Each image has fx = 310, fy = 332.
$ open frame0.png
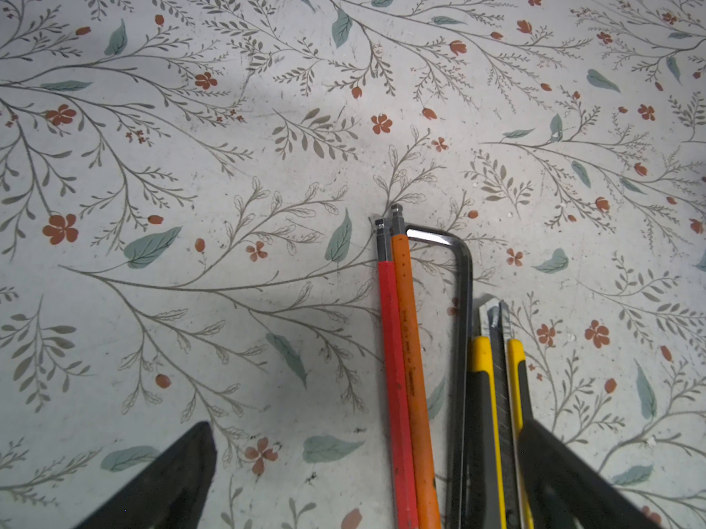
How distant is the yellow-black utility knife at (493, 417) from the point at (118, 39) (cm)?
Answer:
34.0 centimeters
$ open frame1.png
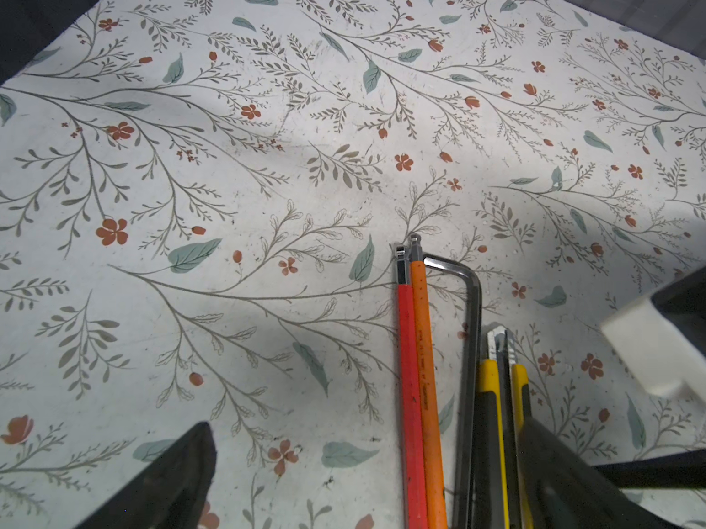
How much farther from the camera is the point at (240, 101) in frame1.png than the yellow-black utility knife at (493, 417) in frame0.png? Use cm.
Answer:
9.2 centimeters
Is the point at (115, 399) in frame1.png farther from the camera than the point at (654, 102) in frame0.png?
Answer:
nope
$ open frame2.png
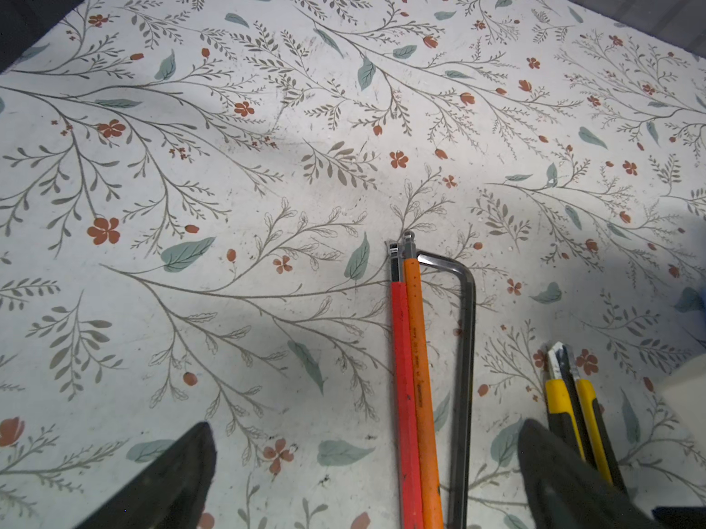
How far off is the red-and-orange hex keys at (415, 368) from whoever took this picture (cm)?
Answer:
18.5 centimeters
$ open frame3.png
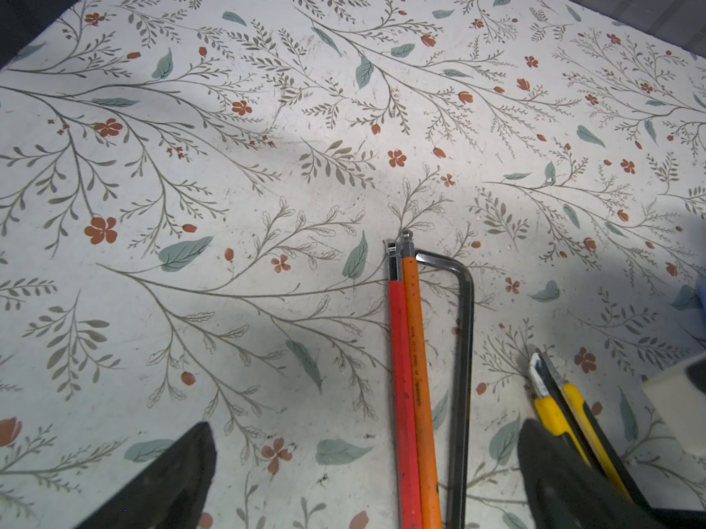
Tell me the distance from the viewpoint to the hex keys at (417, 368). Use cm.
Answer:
18.4 centimeters
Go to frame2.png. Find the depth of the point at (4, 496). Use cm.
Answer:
15.0 centimeters
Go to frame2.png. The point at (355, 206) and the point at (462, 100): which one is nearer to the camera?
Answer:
the point at (355, 206)
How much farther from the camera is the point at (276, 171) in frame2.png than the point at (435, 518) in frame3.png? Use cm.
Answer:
7.3 centimeters
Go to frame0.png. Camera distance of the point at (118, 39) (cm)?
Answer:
22.8 centimeters
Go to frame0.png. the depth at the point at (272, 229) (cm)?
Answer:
19.6 centimeters
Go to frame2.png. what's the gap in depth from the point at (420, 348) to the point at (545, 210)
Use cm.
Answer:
6.6 centimeters
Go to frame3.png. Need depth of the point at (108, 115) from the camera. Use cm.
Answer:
22.8 centimeters
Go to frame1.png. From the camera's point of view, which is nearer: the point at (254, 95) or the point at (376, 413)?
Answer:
the point at (376, 413)
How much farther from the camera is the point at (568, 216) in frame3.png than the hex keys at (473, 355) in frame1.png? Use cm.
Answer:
5.8 centimeters
